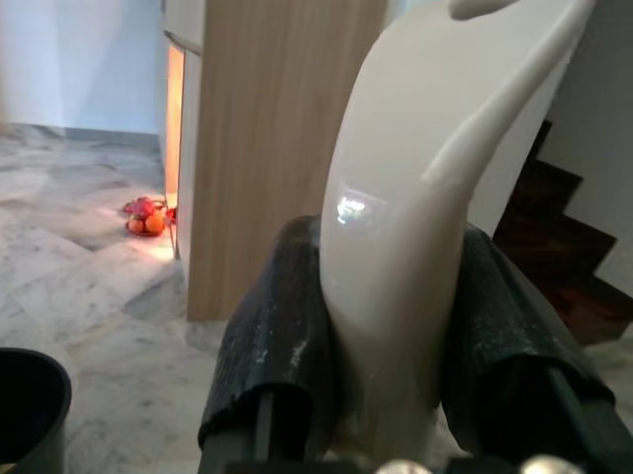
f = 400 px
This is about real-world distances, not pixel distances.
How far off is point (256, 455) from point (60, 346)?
124 centimeters.
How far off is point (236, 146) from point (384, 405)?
102 centimeters.
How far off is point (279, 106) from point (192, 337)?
72 centimeters.
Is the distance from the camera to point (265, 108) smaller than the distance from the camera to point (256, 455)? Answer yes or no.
No.
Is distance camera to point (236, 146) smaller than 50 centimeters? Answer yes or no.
No.
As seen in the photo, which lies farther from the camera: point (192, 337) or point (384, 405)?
Point (192, 337).
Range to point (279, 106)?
102 centimeters.
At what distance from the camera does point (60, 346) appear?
108 centimeters.
